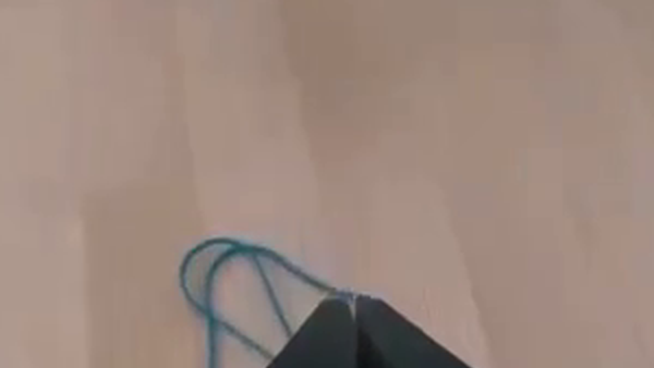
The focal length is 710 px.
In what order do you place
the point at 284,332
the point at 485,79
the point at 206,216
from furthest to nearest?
1. the point at 485,79
2. the point at 206,216
3. the point at 284,332

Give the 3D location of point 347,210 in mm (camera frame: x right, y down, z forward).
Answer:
(8, 10, 276)

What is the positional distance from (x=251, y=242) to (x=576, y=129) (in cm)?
13.9

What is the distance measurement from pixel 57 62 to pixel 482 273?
0.654 ft

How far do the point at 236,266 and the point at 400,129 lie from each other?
0.288 feet

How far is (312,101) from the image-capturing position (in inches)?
11.76

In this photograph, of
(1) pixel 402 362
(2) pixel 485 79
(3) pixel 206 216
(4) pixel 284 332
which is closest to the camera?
(1) pixel 402 362

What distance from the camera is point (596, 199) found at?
281 mm

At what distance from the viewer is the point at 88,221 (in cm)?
27.1

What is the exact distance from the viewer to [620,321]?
0.849ft

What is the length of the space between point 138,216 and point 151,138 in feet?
0.12

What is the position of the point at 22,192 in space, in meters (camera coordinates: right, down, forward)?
(-0.122, 0.003, 0.276)

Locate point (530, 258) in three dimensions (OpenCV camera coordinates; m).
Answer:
(0.076, 0.028, 0.269)

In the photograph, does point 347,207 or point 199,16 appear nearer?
point 347,207

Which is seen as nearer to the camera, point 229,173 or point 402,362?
point 402,362

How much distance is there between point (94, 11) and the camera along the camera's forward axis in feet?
1.04

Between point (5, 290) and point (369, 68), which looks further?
point (369, 68)

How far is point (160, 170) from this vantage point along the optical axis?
11.11 inches

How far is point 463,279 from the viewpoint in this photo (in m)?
0.27

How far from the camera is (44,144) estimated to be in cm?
28.6

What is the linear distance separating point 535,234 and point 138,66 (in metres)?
0.18

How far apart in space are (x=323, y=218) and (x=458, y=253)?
0.173 feet

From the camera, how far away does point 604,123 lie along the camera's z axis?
297 millimetres
